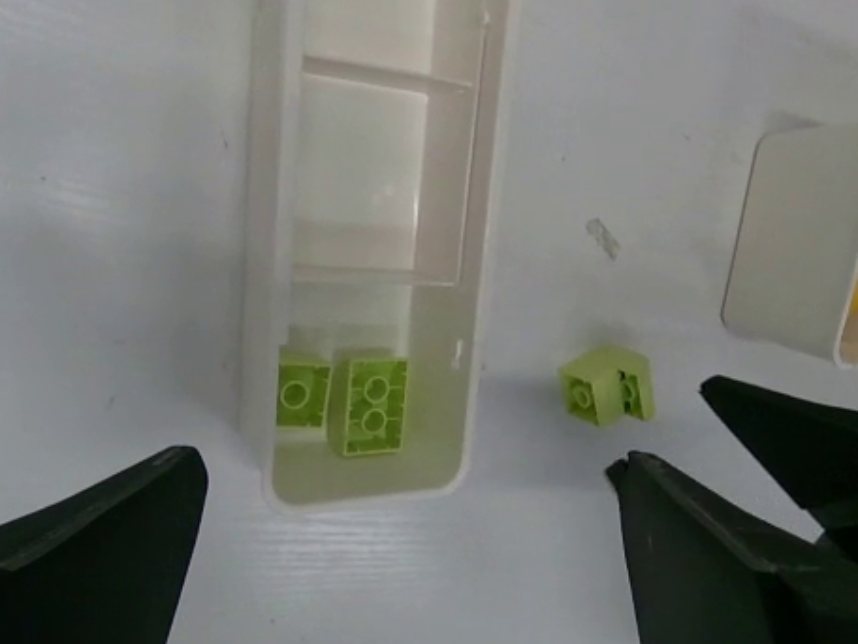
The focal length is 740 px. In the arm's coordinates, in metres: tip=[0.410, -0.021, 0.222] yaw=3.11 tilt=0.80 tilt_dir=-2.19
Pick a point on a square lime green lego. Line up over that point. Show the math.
Square lime green lego: at (305, 375)
Going straight down, the gripper lands at: (183, 323)
Gap right in the picture ~ 0.048 m
Gap up in the picture ~ -0.025 m
Picture right, in the arm's axes = (cos(yaw), sin(yaw)) = (cos(3.11), sin(3.11)) = (-1.000, 0.032)
Picture up, in the arm's axes = (-sin(yaw), cos(yaw)) = (-0.032, -1.000)
Move = gap right * picture right + gap up * picture up = 0.048 * (-1.000, 0.032) + (-0.025) * (-0.032, -1.000) = (-0.047, 0.027) m
Target = tip + move = (0.410, -0.021) + (-0.047, 0.027) = (0.363, 0.006) m
Distance to move = sqrt((-0.047)**2 + 0.027**2) = 0.054 m
Already lined up (within 0.02 m)? 0.054 >= 0.02, so no
